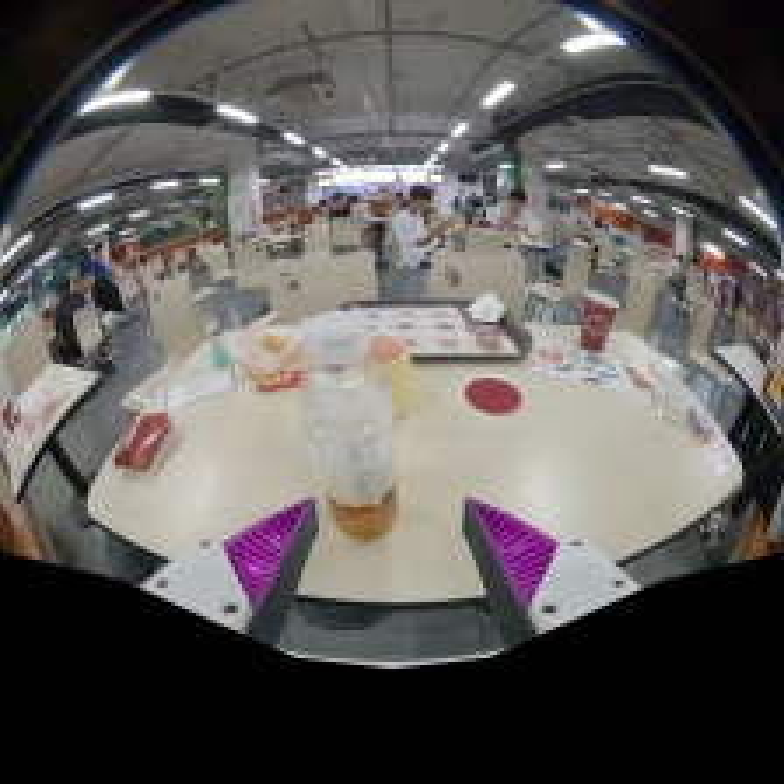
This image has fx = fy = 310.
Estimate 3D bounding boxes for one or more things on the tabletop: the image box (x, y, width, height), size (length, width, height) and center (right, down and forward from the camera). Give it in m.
- clear plastic bottle: [301, 312, 98, 227], [0.059, 0.040, 0.206], [-0.027, 0.052, 0.227] m

